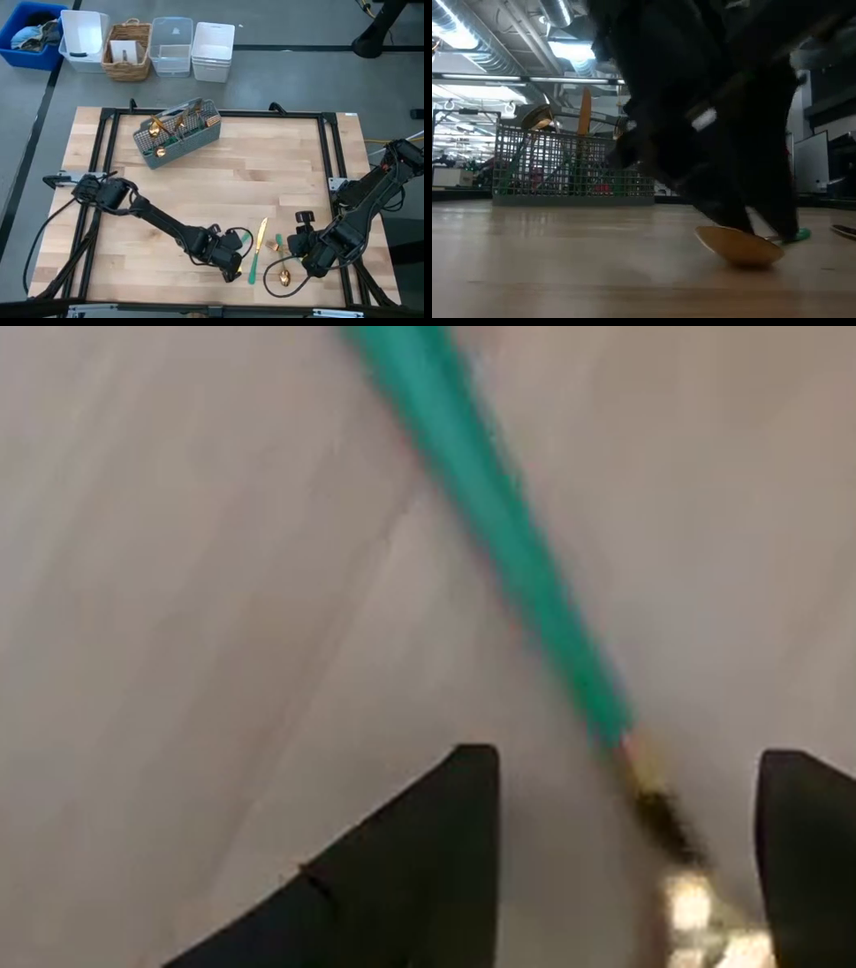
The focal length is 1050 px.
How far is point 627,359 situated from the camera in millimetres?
117

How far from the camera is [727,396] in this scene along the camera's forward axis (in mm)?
118

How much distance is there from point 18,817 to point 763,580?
0.082 meters

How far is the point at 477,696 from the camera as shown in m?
0.111

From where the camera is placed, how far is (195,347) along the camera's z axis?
11.2 centimetres

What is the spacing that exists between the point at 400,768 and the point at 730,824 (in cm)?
3.6

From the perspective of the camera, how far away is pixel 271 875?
0.107 metres

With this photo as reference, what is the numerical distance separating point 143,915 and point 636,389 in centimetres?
7.6

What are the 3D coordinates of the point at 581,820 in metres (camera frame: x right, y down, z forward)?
(0.016, 0.018, 0.110)

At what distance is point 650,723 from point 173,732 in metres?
0.050

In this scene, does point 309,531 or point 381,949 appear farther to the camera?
point 309,531

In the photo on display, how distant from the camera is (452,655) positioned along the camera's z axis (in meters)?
0.111

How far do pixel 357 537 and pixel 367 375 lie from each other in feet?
0.059

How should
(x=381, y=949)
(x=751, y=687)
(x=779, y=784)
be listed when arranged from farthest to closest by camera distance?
1. (x=751, y=687)
2. (x=779, y=784)
3. (x=381, y=949)

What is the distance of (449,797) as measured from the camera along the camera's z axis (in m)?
0.092

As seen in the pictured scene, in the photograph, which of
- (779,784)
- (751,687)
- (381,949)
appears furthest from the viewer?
(751,687)

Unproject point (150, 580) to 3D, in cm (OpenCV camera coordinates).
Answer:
(-2.8, -0.7, 10.9)

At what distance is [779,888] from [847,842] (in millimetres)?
15

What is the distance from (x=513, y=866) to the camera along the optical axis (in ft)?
0.357

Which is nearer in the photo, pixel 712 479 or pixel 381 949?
pixel 381 949

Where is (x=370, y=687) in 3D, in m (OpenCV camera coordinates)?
(-0.006, 0.004, 0.110)

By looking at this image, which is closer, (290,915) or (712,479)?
(290,915)

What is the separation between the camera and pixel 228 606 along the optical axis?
4.31 inches
